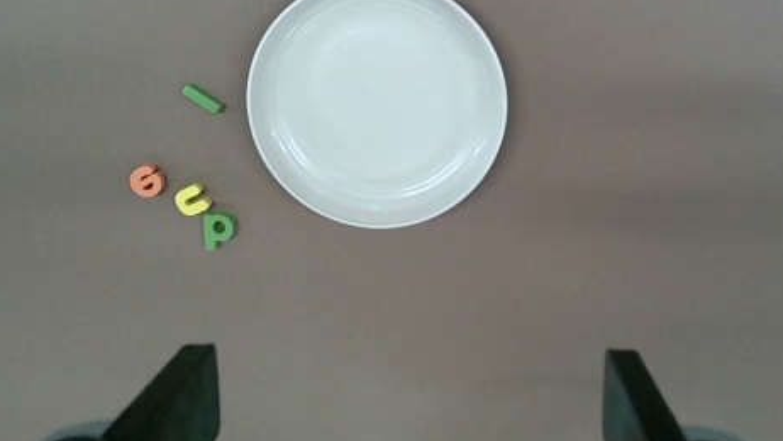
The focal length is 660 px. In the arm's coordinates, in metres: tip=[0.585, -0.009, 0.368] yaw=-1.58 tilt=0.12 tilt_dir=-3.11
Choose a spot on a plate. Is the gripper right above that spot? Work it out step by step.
Plate: at (378, 100)
Spot straight below the gripper: (439, 94)
Gap right in the image ≈ -0.048 m
Gap up in the image ≈ -0.004 m
Image right, in the arm's axes = (cos(yaw), sin(yaw)) = (cos(-1.58), sin(-1.58)) = (-0.009, -1.000)
Image up, in the arm's axes = (-sin(yaw), cos(yaw)) = (1.000, -0.009)
Move = gap right * image right + gap up * image up = -0.048 * (-0.009, -1.000) + (-0.004) * (1.000, -0.009) = (-0.004, 0.048) m
Goal = tip + move = (0.585, -0.009) + (-0.004, 0.048) = (0.581, 0.039) m
Length of the move = sqrt((-0.004)^2 + 0.048^2) = 0.048 m
Lined up (within 0.02 m)? 0.048 >= 0.02, so no
